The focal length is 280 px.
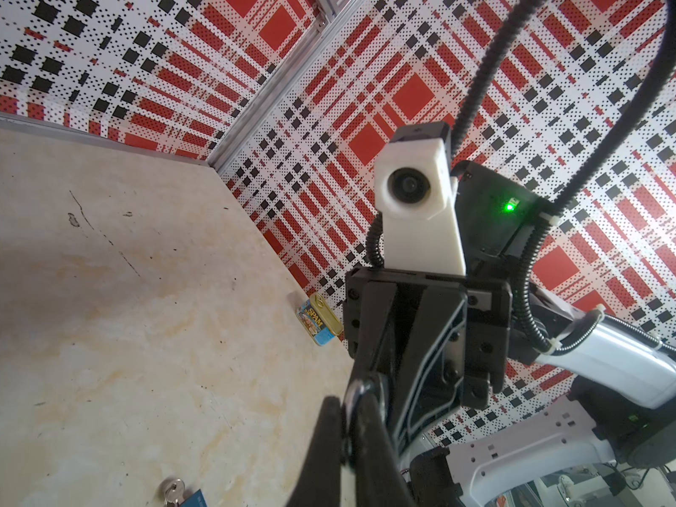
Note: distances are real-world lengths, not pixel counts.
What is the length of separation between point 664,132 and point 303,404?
818 millimetres

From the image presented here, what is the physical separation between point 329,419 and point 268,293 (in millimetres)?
539

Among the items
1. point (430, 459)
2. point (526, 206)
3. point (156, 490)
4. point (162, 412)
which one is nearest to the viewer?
point (526, 206)

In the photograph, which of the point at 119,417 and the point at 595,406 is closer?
the point at 119,417

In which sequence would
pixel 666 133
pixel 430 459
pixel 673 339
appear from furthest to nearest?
pixel 673 339 > pixel 666 133 > pixel 430 459

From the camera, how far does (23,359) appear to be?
0.883 feet

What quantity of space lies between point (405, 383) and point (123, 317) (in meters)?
0.371

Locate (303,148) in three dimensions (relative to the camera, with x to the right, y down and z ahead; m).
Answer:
(-0.087, -0.254, 0.736)

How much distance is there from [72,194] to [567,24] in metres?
0.895

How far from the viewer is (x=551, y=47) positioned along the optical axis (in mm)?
552

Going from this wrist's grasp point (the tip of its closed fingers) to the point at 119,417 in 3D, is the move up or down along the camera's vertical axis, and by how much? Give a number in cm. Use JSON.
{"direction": "down", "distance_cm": 10.2}

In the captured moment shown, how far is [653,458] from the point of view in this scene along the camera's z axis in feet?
0.995

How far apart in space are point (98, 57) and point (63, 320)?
0.390 m

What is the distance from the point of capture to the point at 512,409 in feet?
2.223

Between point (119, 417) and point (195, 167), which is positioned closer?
point (119, 417)

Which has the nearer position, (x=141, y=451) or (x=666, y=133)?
(x=141, y=451)

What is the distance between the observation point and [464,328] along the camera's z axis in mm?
153

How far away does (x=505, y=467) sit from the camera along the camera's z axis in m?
0.366

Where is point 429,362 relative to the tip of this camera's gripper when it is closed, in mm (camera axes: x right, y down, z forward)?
(40, -3, 35)

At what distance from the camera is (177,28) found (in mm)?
488

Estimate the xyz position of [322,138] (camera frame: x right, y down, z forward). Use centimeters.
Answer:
(-3.7, -27.0, 71.9)

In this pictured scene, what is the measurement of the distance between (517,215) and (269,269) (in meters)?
0.537

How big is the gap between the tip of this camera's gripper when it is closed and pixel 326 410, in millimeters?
12

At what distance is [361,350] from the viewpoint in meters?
0.136

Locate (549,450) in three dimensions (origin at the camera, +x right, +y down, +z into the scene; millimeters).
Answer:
(267, 233, 352)

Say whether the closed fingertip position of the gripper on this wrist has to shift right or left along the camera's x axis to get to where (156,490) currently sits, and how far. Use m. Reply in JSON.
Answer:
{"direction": "left", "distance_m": 0.176}

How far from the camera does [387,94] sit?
658 mm
